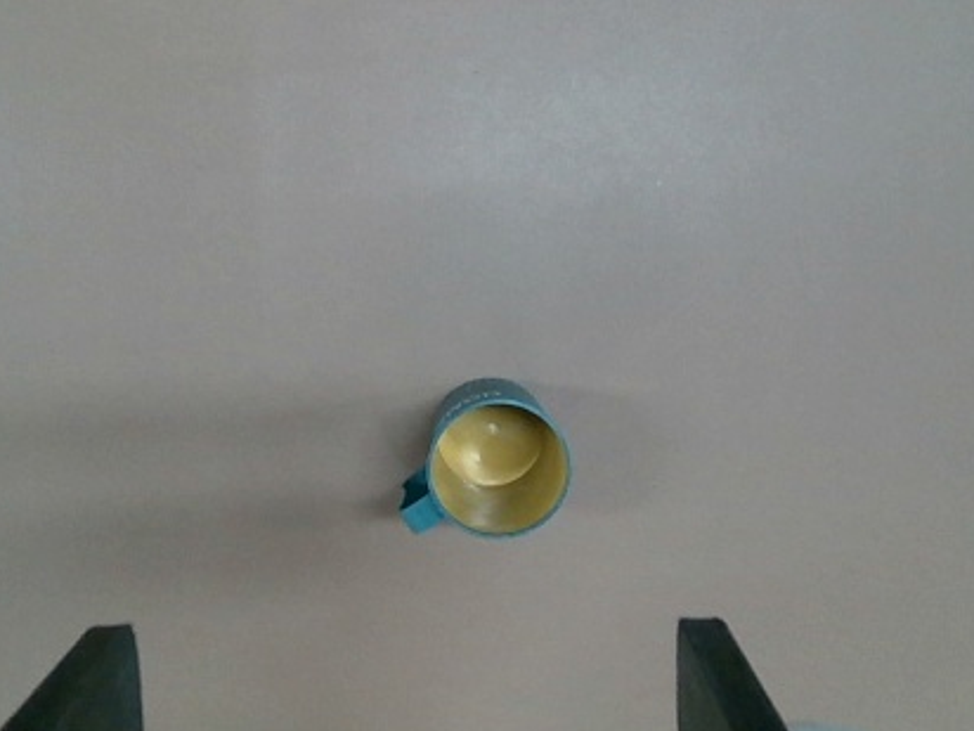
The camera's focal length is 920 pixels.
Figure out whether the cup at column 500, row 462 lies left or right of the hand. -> right
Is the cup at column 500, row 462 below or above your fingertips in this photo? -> above
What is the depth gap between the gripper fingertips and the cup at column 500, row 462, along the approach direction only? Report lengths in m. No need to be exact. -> 0.42 metres
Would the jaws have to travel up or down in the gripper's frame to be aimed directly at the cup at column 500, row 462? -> down
